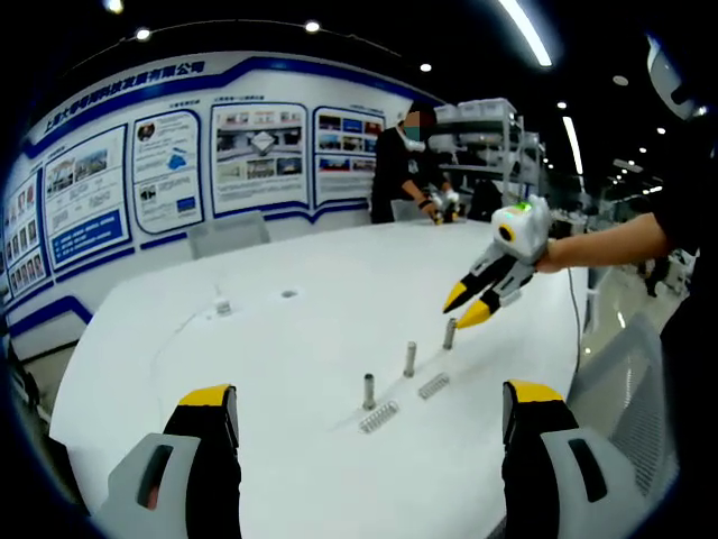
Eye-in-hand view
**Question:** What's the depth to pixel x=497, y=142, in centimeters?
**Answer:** 251.1 cm

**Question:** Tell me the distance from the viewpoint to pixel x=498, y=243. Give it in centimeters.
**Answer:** 29.9 cm

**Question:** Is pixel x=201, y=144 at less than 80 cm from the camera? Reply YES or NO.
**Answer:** NO

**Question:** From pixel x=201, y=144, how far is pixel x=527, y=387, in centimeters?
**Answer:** 231.8 cm

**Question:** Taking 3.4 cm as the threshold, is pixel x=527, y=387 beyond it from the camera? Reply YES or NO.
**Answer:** YES

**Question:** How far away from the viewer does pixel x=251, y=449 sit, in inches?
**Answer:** 7.8 in

